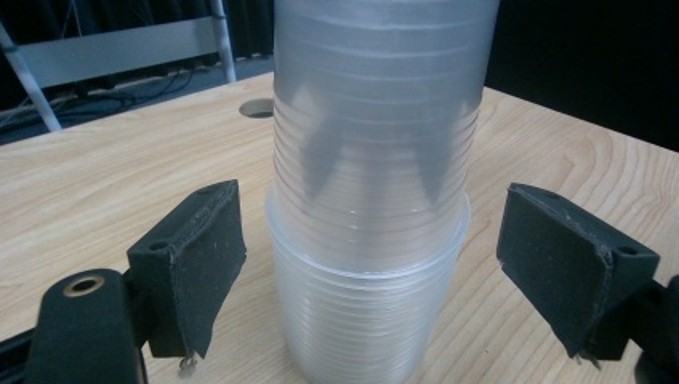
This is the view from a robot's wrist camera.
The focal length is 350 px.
Q1. Pixel column 378, row 125 and pixel column 333, row 37: distance? (Unit: metres) Round it.
A1. approximately 0.02 m

Q2. what depth is pixel column 333, row 37 at
(Unit: metres) Round it.
A2. approximately 0.07 m

Q3. the camera and pixel column 106, row 333 less than 0.03 m apart? Reply YES or NO.
A3. NO

Q4. the depth at pixel column 575, row 95? (Unit: metres) Round it.
A4. approximately 0.94 m

Q5. Find the distance between pixel column 362, row 335 and pixel column 196, row 68. (Unit: metres) Round it.
A5. approximately 2.17 m

Q6. whether pixel column 362, row 335 is farther from the viewer than pixel column 468, row 282
Reply YES or NO.
A6. NO

Q7. 0.04 m — is pixel column 378, row 125 closer than that to the camera? Reply YES or NO.
A7. NO

